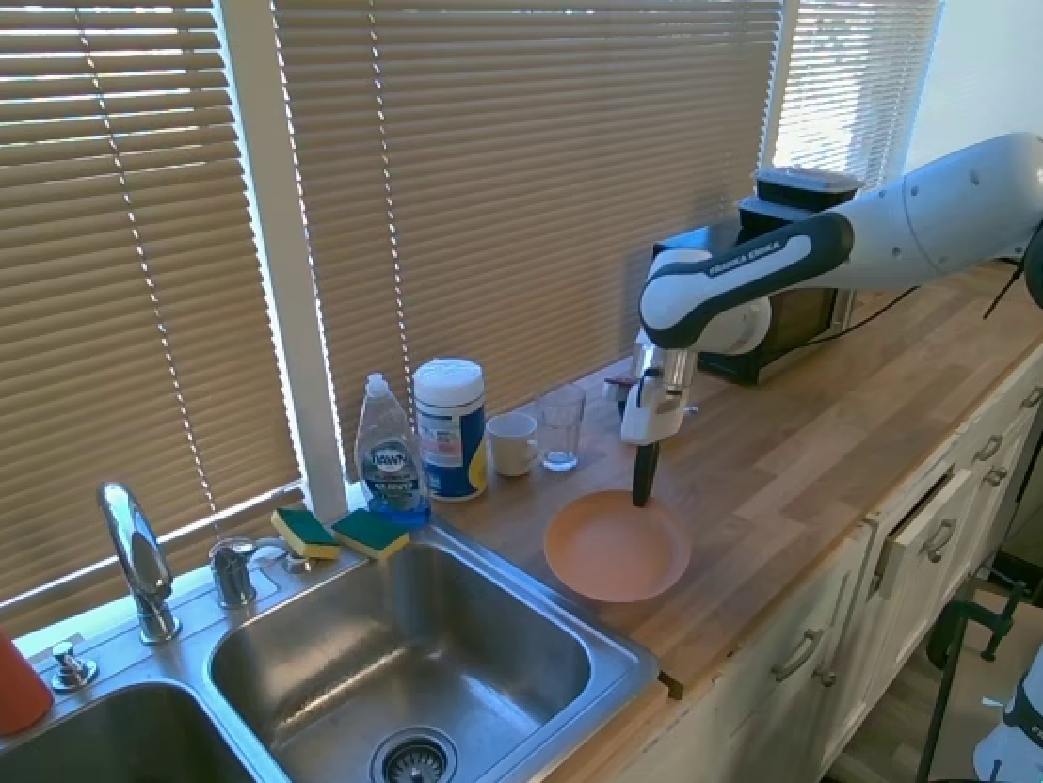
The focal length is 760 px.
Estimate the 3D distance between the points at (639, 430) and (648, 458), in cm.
9.4
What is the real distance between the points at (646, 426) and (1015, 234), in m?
0.427
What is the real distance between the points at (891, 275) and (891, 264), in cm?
1.4
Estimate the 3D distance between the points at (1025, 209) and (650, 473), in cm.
52.2
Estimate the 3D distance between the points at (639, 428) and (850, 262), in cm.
31.3
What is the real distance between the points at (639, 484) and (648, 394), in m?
0.157
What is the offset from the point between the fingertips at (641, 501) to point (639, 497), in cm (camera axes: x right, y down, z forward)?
-0.4, -0.6, -0.9
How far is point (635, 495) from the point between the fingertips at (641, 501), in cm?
1.4
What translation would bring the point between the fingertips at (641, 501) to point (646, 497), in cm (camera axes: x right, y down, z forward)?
0.5, -0.6, -1.4
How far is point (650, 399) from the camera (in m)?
0.951
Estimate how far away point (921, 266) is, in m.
0.732
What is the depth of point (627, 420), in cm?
96.2
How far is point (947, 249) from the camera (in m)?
0.704
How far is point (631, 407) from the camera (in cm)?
96.0
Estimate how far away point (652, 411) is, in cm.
95.8
